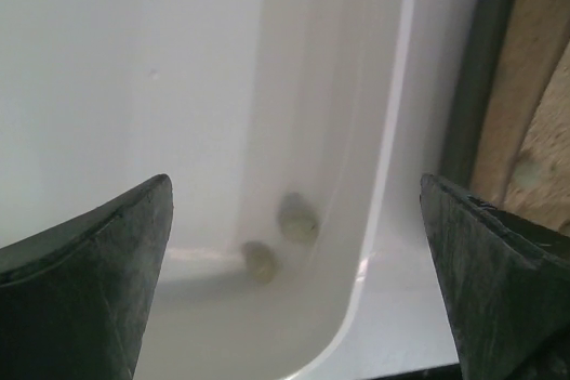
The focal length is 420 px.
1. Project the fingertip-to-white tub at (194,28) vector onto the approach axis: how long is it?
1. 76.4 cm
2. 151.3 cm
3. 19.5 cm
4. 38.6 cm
3.
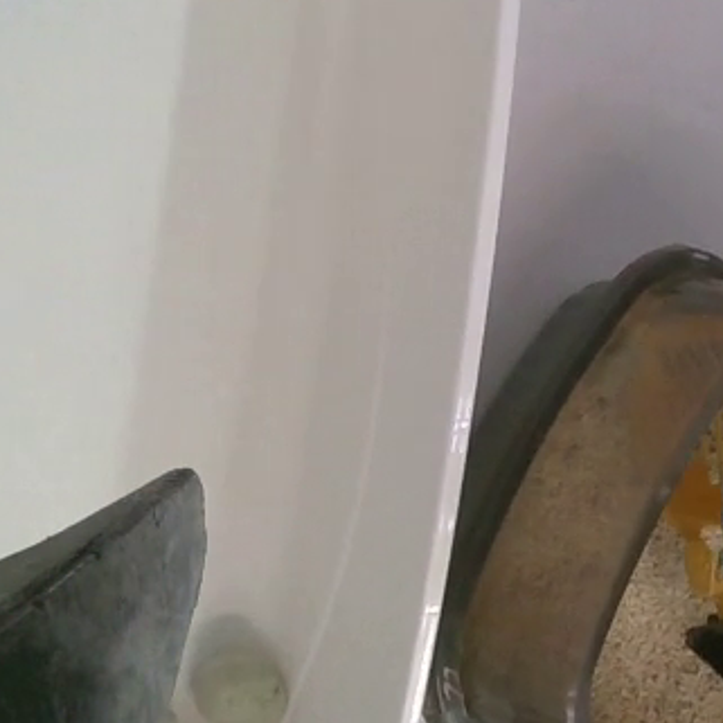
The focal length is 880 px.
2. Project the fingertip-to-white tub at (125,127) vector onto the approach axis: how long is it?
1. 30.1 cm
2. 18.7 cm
2.
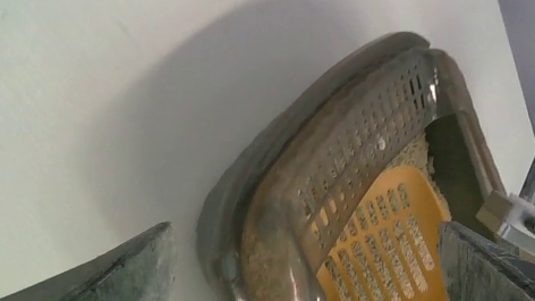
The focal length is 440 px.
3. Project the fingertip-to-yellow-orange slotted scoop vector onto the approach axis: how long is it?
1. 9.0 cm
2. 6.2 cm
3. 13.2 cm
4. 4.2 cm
2.
